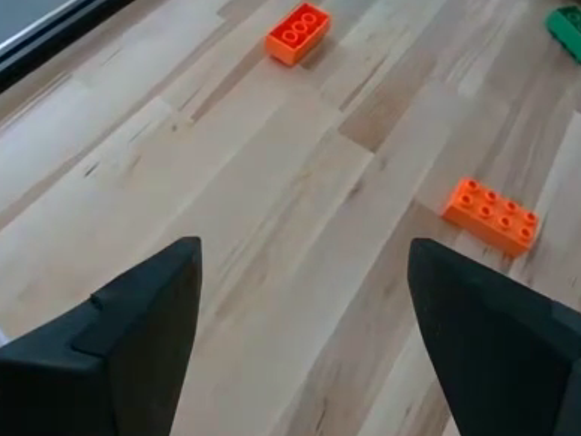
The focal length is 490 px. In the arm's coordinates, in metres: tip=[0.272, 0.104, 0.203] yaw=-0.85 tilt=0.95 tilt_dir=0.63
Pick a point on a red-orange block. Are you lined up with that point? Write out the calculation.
Red-orange block: pixel (481, 212)
Where the gripper would land if it went straight down: (246, 413)
Error right in the picture: about 0.168 m
Error up in the picture: about 0.134 m
Picture right, in the arm's axes = (cos(yaw), sin(yaw)) = (cos(-0.85), sin(-0.85)) = (0.660, -0.751)
Picture up, in the arm's axes = (-sin(yaw), cos(yaw)) = (0.751, 0.660)
Move = error right * picture right + error up * picture up = 0.168 * (0.660, -0.751) + 0.134 * (0.751, 0.660) = (0.212, -0.038) m
New position = tip + move = (0.272, 0.104) + (0.212, -0.038) = (0.484, 0.066) m
Length of the move = sqrt(0.212^2 + (-0.038)^2) = 0.215 m
Lined up (within 0.02 m)? 0.215 >= 0.02, so no
